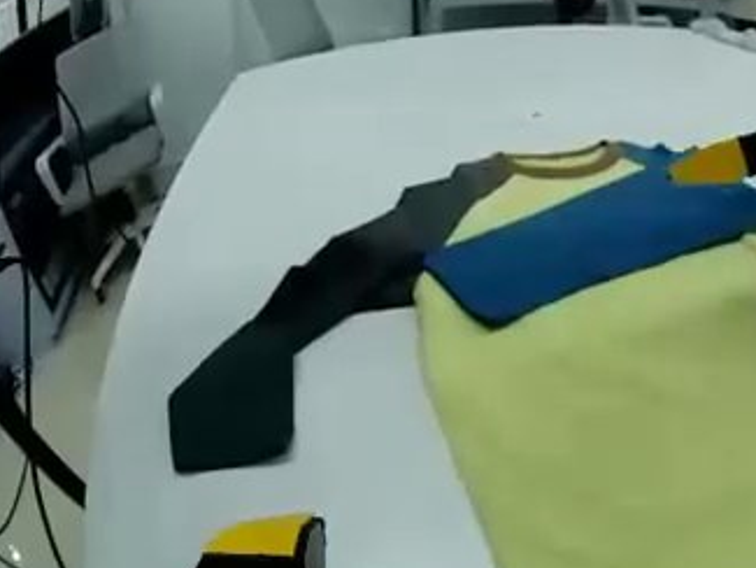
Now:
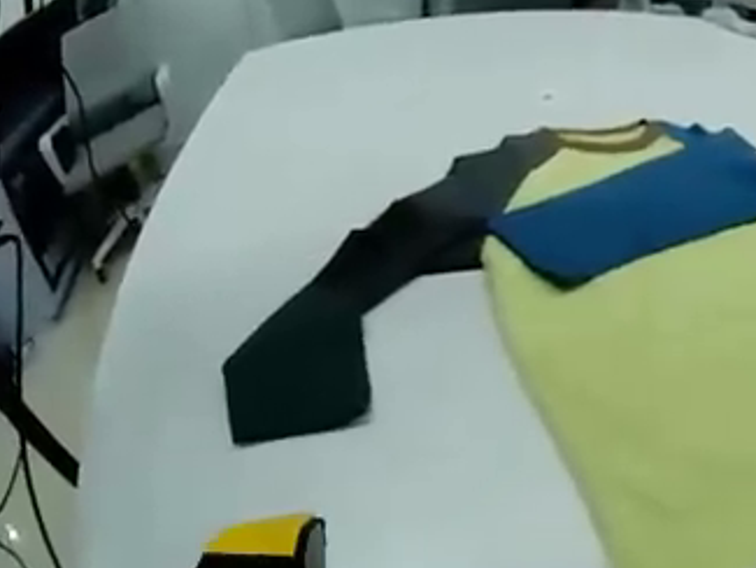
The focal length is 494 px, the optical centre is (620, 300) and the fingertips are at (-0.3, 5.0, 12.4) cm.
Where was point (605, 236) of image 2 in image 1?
[544, 269]
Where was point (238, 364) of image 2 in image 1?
[181, 397]
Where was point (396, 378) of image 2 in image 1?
[321, 417]
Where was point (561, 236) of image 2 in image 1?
[495, 271]
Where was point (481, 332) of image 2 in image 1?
[407, 373]
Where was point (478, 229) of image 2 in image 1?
[414, 265]
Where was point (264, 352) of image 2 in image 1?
[203, 387]
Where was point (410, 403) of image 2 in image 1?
[332, 442]
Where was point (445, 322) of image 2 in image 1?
[373, 362]
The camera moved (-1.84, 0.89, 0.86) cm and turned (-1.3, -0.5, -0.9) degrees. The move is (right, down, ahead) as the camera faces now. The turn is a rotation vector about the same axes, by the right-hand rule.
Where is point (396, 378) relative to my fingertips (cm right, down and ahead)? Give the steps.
Match in image 1: (321, 417)
Lens distortion: too large to triangulate
Estimated depth ≈ 25.2 cm
Right of the camera ≈ -12.4 cm
Down from the camera ≈ 4.3 cm
Offset = (right, down, depth) − fingertips = (-12.4, 4.3, 25.2) − (-0.3, 5.0, 12.4) = (-12.1, -0.7, 12.8) cm
Would closing now pinch that exact spot? no
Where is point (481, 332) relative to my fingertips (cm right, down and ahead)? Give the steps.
Match in image 1: (407, 373)
Lens distortion: too large to triangulate
Estimated depth ≈ 28.7 cm
Right of the camera ≈ -8.3 cm
Down from the camera ≈ 1.9 cm
Offset = (right, down, depth) − fingertips = (-8.3, 1.9, 28.7) − (-0.3, 5.0, 12.4) = (-8.0, -3.1, 16.3) cm
Would closing now pinch that exact spot? no
